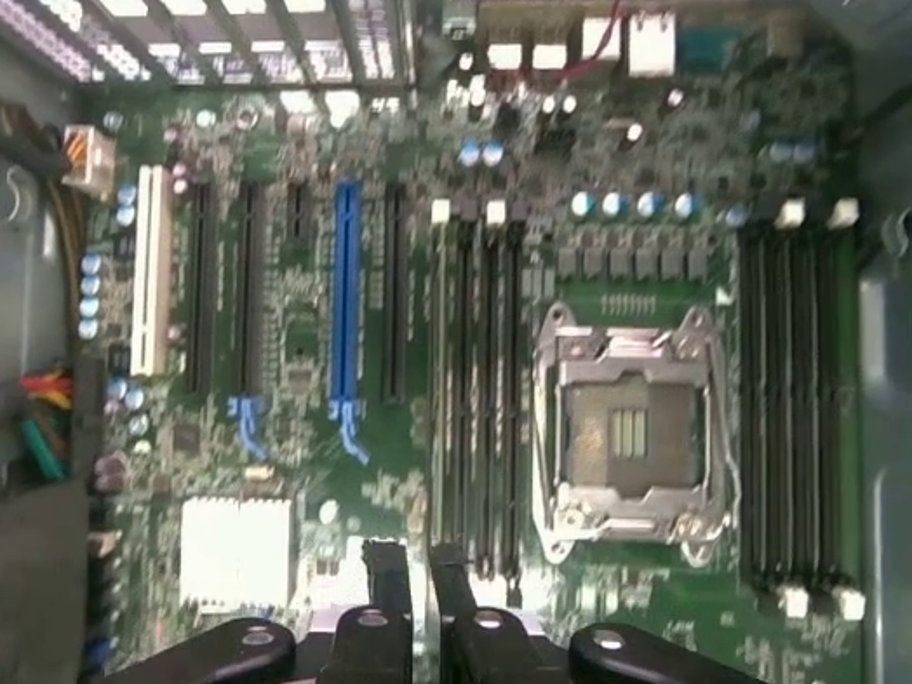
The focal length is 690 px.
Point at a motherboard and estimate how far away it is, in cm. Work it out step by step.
Location: (531, 324)
Edge pixels: (111, 383), (856, 370)
Size in the image = sqrt((856 - 111)**2 + (383 - 370)**2) = 745 px
Real size ~ 30.4 cm
Depth = focal length * real size / size in the image = 690 * 30.4 / 745 = 28.2 cm
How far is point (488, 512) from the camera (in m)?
0.277
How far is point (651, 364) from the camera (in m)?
0.271
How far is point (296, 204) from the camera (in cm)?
28.6
